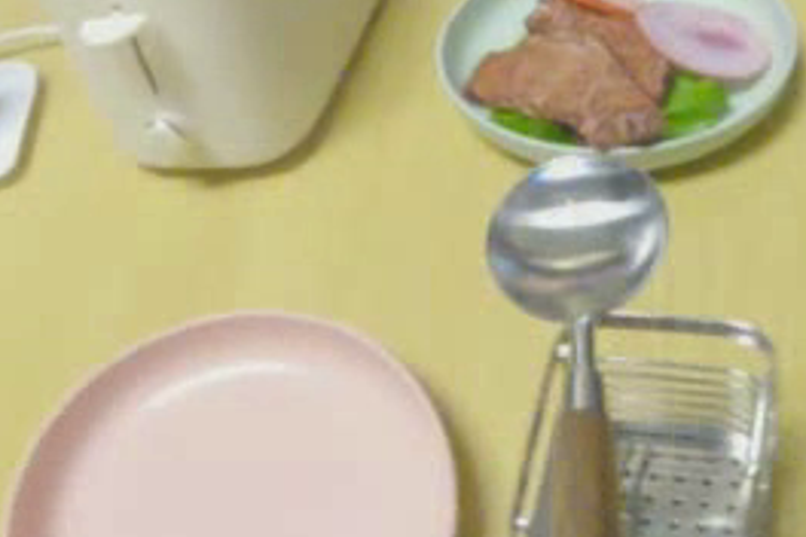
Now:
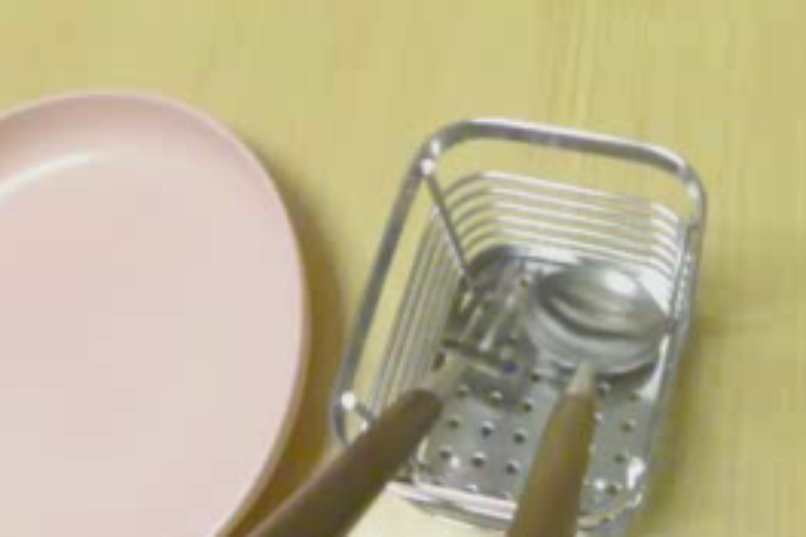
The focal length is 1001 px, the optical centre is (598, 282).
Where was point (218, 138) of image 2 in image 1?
[365, 348]
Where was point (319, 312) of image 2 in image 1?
[467, 486]
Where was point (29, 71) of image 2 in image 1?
[174, 293]
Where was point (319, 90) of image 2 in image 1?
[438, 306]
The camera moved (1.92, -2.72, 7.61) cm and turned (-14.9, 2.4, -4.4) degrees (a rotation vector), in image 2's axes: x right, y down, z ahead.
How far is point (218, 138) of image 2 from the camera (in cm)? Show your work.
Match in image 1: (365, 348)
Lens distortion: too large to triangulate
Estimated depth: about 34.0 cm
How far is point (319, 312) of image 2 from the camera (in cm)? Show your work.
Match in image 1: (467, 486)
Lens distortion: too large to triangulate
Estimated depth: about 34.6 cm
